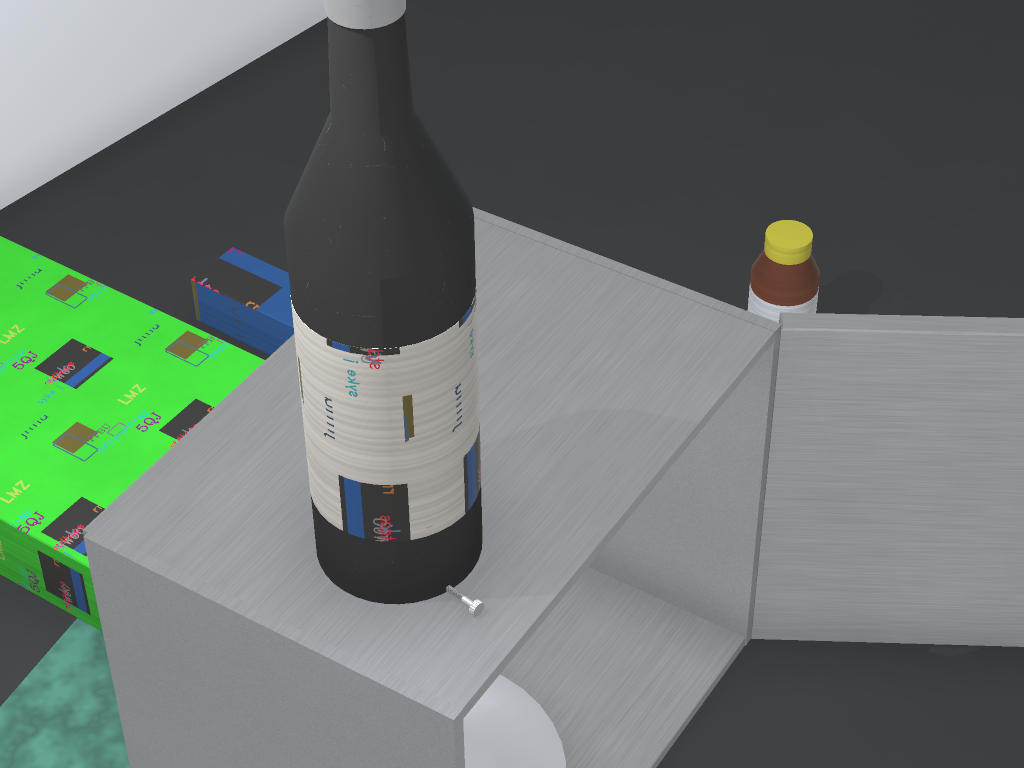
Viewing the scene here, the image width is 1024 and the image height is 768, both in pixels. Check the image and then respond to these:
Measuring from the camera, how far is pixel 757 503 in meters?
1.178

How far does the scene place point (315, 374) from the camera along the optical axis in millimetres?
885

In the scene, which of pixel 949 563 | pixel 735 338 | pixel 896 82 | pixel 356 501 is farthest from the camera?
pixel 896 82

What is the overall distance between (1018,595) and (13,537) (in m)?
0.579

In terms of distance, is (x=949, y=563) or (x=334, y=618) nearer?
(x=334, y=618)

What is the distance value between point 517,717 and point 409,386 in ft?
1.209

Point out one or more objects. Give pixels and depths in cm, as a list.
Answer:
- bolt (473, 606): 95.0 cm

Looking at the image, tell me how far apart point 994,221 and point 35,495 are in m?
0.709

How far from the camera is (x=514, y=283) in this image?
112.7 centimetres

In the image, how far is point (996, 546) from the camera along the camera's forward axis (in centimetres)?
119.5

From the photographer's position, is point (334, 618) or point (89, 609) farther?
point (89, 609)

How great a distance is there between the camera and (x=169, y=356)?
136.6 cm

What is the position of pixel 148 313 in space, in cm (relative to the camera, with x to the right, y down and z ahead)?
(-23.4, -4.5, 139.7)

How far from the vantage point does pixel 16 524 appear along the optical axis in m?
1.256

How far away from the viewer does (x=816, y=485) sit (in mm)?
1170

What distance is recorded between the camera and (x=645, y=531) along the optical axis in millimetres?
1245

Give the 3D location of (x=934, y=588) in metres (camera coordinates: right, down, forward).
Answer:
(0.238, 0.115, 1.220)

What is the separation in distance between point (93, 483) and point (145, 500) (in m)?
0.281
